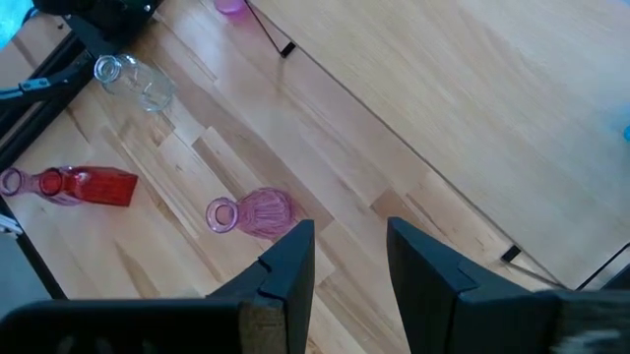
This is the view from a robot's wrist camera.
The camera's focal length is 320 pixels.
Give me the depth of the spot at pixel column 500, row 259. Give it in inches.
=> approximately 15.2 in
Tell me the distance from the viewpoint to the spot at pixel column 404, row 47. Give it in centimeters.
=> approximately 28.6 cm
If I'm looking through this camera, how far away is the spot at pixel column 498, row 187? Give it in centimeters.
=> approximately 25.9 cm
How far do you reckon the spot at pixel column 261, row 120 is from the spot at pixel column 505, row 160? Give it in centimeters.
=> approximately 32.2 cm
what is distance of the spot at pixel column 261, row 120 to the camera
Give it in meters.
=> approximately 0.465 m
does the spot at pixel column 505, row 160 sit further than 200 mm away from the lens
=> yes
